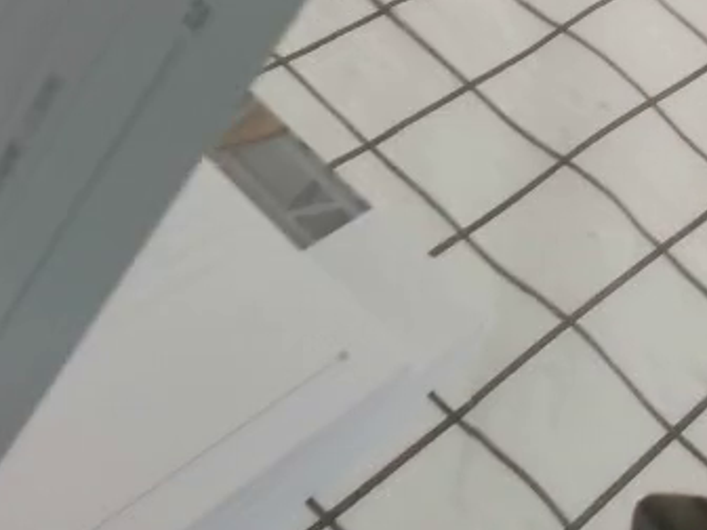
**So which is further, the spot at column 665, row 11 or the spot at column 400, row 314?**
the spot at column 665, row 11

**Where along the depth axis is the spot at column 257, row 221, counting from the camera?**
34.5 cm

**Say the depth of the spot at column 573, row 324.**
36.9 cm

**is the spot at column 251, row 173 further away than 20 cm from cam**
yes

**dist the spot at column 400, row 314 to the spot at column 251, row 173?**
5.9 cm

